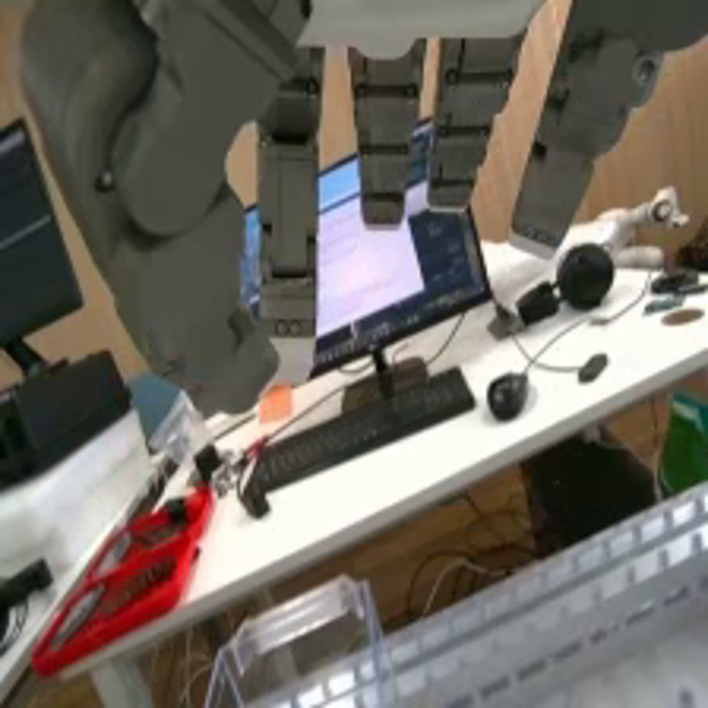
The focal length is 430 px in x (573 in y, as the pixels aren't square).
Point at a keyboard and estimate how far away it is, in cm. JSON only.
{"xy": [444, 396], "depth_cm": 80.8}
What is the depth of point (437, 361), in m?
1.017
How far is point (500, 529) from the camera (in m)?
1.681
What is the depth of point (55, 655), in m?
0.574
